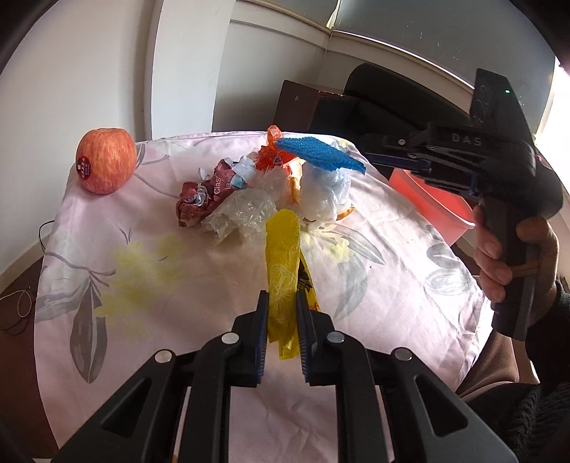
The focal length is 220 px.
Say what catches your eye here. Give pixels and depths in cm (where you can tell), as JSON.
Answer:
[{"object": "yellow plastic wrapper", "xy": [283, 260], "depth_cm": 12.1}, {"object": "dark chair", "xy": [384, 92], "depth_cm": 93.6}, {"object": "crumpled clear plastic bag", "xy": [242, 212]}, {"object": "orange wrapper", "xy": [272, 153], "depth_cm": 22.4}, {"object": "dark red crumpled paper wrapper", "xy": [205, 196], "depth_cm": 17.7}, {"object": "apple", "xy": [106, 160], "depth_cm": 16.1}]

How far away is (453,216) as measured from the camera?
285 millimetres

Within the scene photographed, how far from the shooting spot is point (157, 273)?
0.15 meters

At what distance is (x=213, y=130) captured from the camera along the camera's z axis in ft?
3.57

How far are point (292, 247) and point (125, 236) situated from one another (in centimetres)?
15.6

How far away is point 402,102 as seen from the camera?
2.980 feet

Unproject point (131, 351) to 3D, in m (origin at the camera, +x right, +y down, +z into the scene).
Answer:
(-0.102, 0.074, 0.108)

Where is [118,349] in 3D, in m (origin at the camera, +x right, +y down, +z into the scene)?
(-0.112, 0.074, 0.104)

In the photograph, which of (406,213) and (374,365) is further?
(406,213)

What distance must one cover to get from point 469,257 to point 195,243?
1788mm

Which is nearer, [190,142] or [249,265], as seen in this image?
[249,265]

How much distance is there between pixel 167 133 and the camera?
0.67 m

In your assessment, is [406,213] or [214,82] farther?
[214,82]

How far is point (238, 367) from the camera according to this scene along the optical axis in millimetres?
65

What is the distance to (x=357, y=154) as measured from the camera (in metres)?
0.40

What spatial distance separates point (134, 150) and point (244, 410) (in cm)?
27.5

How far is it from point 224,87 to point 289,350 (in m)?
1.23

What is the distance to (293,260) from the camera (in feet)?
0.40
